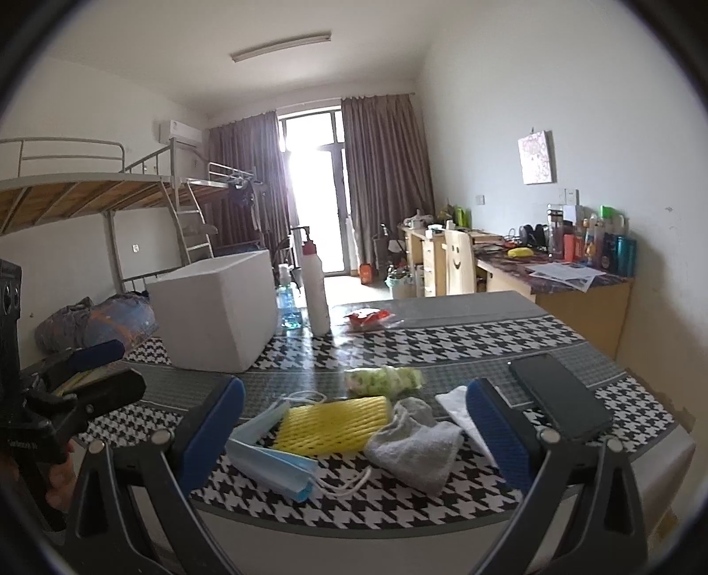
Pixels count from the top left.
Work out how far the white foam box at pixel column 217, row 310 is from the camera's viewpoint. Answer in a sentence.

From the viewpoint of this photo, the white foam box at pixel column 217, row 310 is 13.8 inches away.

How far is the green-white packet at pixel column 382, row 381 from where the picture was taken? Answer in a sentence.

The range from the camera to the green-white packet at pixel column 382, row 381 is 12.3 inches.

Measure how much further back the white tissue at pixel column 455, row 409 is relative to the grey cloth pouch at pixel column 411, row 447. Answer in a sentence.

Subtracting the depth of the grey cloth pouch at pixel column 411, row 447 from that of the white tissue at pixel column 455, row 409 gives 2.3 inches.

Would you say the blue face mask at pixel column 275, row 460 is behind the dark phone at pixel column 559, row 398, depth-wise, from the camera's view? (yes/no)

No.

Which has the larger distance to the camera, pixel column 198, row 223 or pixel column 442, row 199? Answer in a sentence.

In this photo, of pixel column 198, row 223 and pixel column 442, row 199, the more distant one is pixel column 442, row 199.

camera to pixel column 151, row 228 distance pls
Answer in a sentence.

Pixel column 151, row 228 lies at roughly 96.4 inches from the camera.

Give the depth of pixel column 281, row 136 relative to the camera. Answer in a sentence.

From the viewpoint of this photo, pixel column 281, row 136 is 136.6 inches away.

